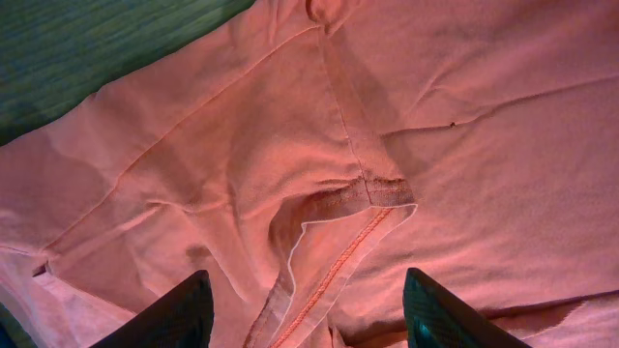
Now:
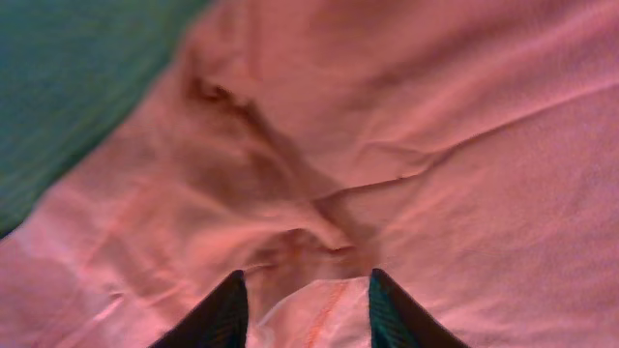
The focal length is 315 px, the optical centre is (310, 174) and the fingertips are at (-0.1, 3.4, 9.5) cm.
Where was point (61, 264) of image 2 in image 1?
[95, 169]
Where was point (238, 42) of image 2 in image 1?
out of view
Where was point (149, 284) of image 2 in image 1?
[196, 194]
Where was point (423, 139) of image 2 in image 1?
[477, 93]
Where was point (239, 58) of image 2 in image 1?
out of view
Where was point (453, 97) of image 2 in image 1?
[509, 61]
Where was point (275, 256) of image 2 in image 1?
[330, 180]
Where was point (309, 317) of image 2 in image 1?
[342, 245]
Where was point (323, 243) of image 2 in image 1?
[378, 172]
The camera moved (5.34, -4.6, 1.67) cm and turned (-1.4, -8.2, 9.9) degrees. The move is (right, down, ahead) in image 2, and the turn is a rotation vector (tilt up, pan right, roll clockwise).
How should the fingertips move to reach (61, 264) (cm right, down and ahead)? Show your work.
In image 1: (95, 169)
Lens distortion: small
With the camera's turn undone = (95, 169) rotated by (1.4, 8.2, -9.9) degrees = (157, 192)
Disparity in x = 157 - 61 = 96 px
Pixels from centre = 157 - 310 = -153 px
Depth = (focal length · move right - pixels from centre · move ahead) / disparity = (315 · 5.34 - (-153) · 1.67) / 96 = (1682.1 - (-255.51)) / 96 = 1937.61 / 96 = 20.2 cm
Right of the camera ≈ -16.2 cm
Down from the camera ≈ 5.9 cm
From the fingertips = (right, down, depth) - fingertips = (-16.2, 5.9, 20.2) - (-0.1, 3.4, 9.5) = (-16.1, 2.5, 10.7) cm
Between the fingers? no
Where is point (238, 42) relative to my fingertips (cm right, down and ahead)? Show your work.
In image 1: out of view, so can't triangulate
Depth ≈ 13.4 cm
Right of the camera = (x - centre x) · depth / focal length = (238 - 310) · 13.4 / 315 = -3.1 cm
Down from the camera = (y - centre y) · depth / focal length = (42 - 174) · 13.4 / 315 = -5.6 cm
From the fingertips = (right, down, depth) - fingertips = (-3.1, -5.6, 13.4) - (-0.1, 3.4, 9.5) = (-3.0, -9.0, 3.9) cm
Between the fingers? no
